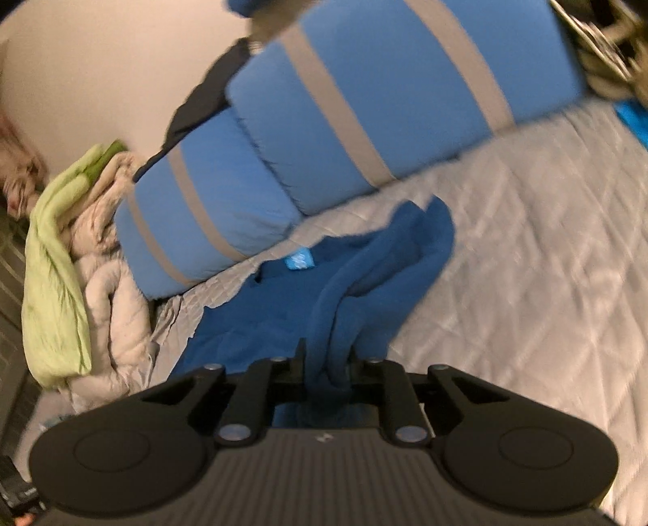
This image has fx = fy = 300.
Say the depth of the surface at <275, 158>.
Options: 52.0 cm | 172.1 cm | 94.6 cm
52.0 cm
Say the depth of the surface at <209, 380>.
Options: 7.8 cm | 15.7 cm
7.8 cm
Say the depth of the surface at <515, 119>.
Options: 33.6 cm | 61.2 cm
33.6 cm
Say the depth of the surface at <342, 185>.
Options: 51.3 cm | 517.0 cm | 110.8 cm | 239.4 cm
51.3 cm
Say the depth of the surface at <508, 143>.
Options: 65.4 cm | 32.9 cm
32.9 cm
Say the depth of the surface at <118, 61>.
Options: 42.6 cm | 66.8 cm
66.8 cm
